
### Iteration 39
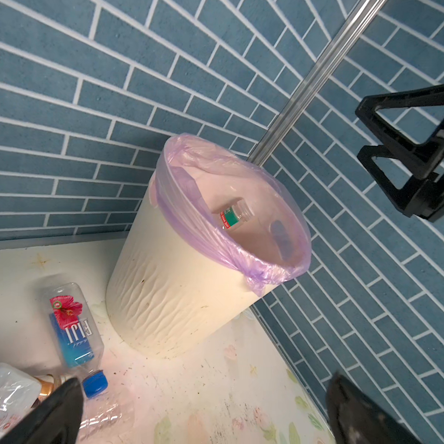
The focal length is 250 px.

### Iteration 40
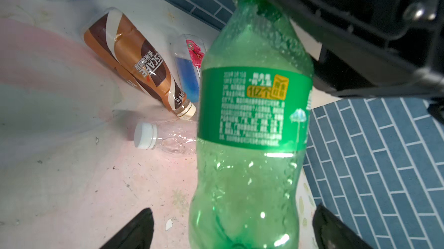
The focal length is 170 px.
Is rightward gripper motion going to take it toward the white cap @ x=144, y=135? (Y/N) N
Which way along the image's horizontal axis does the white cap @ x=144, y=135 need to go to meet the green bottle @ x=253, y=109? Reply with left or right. Right
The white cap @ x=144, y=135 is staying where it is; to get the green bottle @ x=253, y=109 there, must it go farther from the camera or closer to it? Farther
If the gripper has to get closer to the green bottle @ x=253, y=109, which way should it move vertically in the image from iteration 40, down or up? Up
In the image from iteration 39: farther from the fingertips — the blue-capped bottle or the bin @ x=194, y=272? The blue-capped bottle
